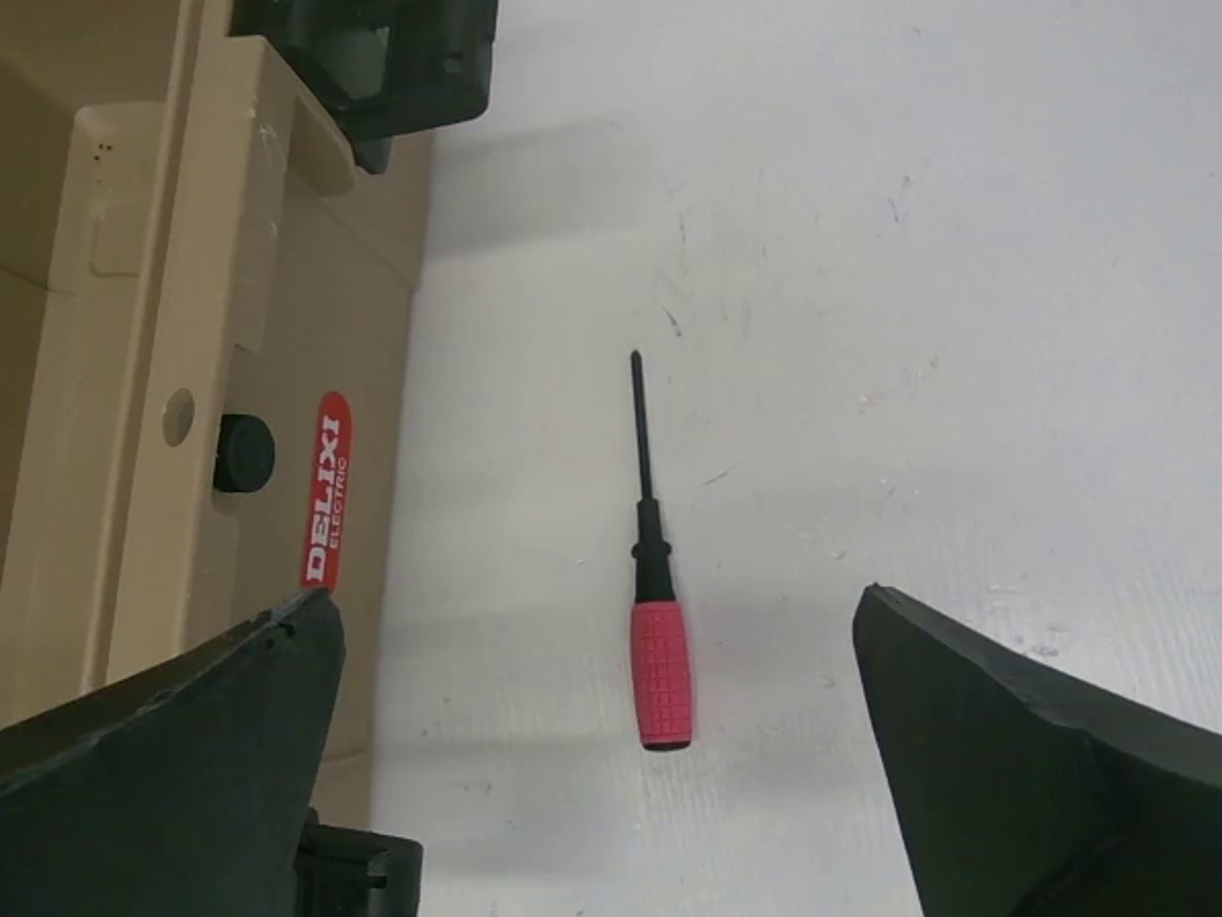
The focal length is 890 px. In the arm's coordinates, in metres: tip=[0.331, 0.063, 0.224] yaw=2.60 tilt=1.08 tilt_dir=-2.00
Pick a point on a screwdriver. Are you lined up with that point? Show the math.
Screwdriver: at (657, 665)
Where the gripper would land if it went straight down: (717, 644)
Offset right in the picture ≈ -0.021 m
Offset up in the picture ≈ -0.008 m
Picture right, in the arm's axes = (cos(yaw), sin(yaw)) = (cos(2.60), sin(2.60)) = (-0.857, 0.516)
Picture up, in the arm's axes = (-sin(yaw), cos(yaw)) = (-0.516, -0.857)
Move = offset right · picture right + offset up · picture up = -0.021 · (-0.857, 0.516) + (-0.008) · (-0.516, -0.857) = (0.022, -0.004) m
Target = tip + move = (0.331, 0.063) + (0.022, -0.004) = (0.353, 0.059) m
Distance to move = √(0.022² + (-0.004)²) = 0.022 m
Lined up (within 0.02 m)? 0.022 ≥ 0.02, so no
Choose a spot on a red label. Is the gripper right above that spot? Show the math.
Red label: at (320, 495)
Where the gripper would land if it went straight down: (717, 644)
Offset right in the picture ≈ -0.133 m
Offset up in the picture ≈ 0.052 m
Picture right, in the arm's axes = (cos(yaw), sin(yaw)) = (cos(2.60), sin(2.60)) = (-0.857, 0.516)
Picture up, in the arm's axes = (-sin(yaw), cos(yaw)) = (-0.516, -0.857)
Move = offset right · picture right + offset up · picture up = -0.133 · (-0.857, 0.516) + 0.052 · (-0.516, -0.857) = (0.087, -0.113) m
Target = tip + move = (0.331, 0.063) + (0.087, -0.113) = (0.418, -0.050) m
Distance to move = √(0.087² + (-0.113)²) = 0.143 m
Lined up (within 0.02 m)? 0.143 ≥ 0.02, so no
